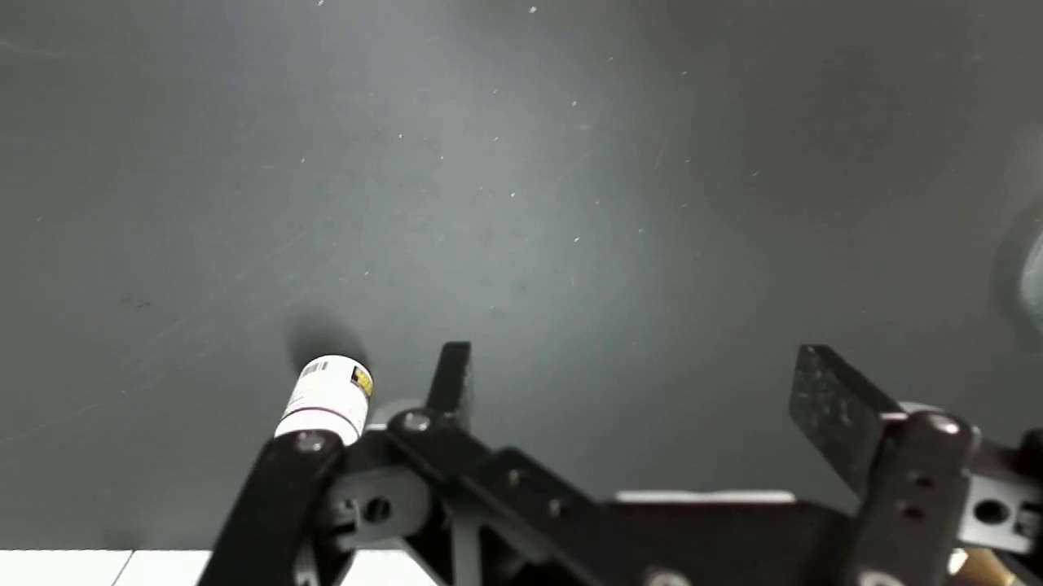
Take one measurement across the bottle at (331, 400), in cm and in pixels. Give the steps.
Actual size ≈ 5.4 cm
Endpoints: (293, 392), (368, 408)
Size in pixels = √((368 − 293)² + (408 − 392)²) = 77 px
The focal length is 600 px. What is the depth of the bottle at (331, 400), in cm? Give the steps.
Distance from the camera = focal length × actual size / size in pixels = 600 × 5.4 / 77 = 42.1 cm
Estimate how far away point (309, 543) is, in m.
0.09
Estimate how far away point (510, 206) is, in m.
0.41
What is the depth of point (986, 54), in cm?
37.8
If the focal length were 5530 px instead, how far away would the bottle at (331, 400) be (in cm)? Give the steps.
Distance from the camera = focal length × actual size / size in pixels = 5530 × 5.4 / 77 = 387.8 cm
